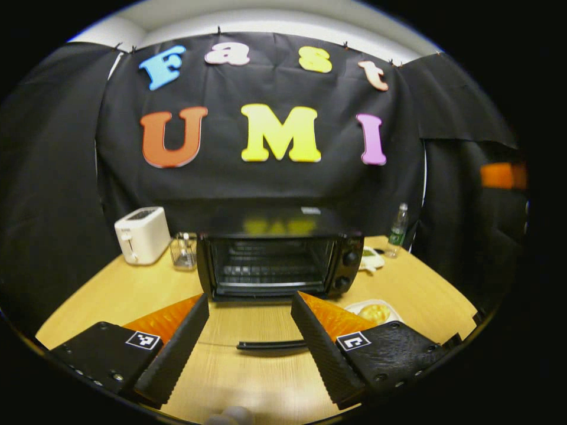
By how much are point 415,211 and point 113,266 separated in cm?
134.9

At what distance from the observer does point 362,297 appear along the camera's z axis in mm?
395

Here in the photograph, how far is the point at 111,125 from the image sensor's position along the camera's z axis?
0.476 meters

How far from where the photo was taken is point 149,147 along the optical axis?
1.941 ft

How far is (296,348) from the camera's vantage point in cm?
24.2

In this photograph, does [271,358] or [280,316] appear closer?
[271,358]

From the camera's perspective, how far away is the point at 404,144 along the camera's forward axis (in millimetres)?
804

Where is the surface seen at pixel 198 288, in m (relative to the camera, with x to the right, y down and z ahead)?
(-0.204, 0.218, 0.399)

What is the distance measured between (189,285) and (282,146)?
644mm

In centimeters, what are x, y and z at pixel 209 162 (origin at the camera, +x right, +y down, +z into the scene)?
(-28.0, -22.2, 66.4)

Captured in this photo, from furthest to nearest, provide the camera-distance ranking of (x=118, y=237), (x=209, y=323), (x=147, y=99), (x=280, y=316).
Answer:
(x=147, y=99) > (x=118, y=237) > (x=280, y=316) > (x=209, y=323)

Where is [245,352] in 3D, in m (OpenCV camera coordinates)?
(-0.052, 0.277, 0.238)

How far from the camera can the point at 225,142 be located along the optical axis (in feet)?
2.181

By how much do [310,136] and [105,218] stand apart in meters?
1.010

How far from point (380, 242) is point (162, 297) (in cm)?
77.3

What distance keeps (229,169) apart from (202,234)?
436 millimetres

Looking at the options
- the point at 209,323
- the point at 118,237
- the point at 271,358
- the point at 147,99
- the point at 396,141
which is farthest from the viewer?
the point at 396,141

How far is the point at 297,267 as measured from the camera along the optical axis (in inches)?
17.91

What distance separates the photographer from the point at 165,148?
615 mm

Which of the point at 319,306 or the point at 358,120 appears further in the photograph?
the point at 358,120

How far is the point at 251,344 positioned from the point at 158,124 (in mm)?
890

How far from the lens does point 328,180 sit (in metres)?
0.771

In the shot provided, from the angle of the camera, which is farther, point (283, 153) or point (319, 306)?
point (283, 153)
